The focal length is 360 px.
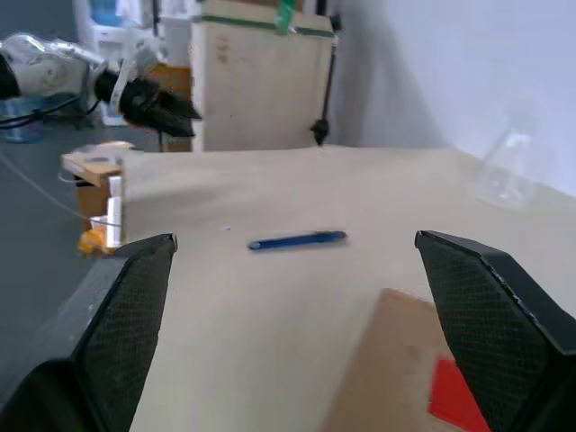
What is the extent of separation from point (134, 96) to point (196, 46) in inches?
25.23

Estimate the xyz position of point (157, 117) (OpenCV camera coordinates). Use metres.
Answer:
(-0.163, -0.127, 0.462)

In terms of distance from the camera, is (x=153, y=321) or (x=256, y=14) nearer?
(x=153, y=321)

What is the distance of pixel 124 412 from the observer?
0.067 meters

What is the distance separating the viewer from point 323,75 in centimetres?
108.7

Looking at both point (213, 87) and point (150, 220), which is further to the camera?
point (213, 87)

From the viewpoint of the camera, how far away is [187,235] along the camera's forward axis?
0.407 metres

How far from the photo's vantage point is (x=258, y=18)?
0.945 meters

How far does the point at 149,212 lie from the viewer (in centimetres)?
44.0

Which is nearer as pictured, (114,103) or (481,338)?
(481,338)

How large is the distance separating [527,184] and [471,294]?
64.2 centimetres

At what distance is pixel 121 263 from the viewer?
0.072 meters

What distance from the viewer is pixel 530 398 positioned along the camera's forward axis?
60 mm

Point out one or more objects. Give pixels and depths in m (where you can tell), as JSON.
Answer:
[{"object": "box", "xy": [396, 361]}, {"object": "cutter", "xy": [315, 238], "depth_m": 0.420}]

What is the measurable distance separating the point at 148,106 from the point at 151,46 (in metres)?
0.088

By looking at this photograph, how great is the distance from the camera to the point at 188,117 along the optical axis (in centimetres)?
50.3

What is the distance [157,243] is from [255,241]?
1.035 feet

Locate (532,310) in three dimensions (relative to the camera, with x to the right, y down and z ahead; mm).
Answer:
(43, 17, 61)
